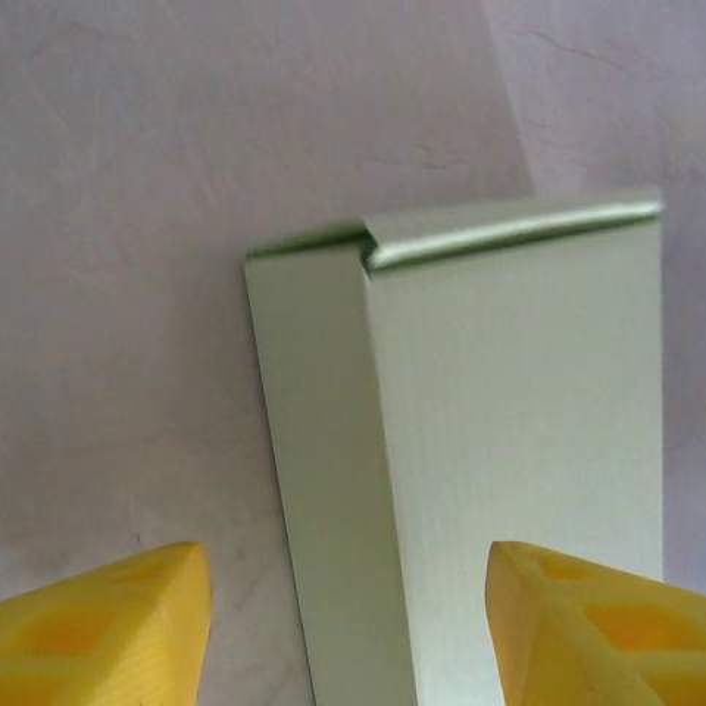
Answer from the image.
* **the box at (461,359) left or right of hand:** Right
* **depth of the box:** 4.2 inches
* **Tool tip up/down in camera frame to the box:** Up
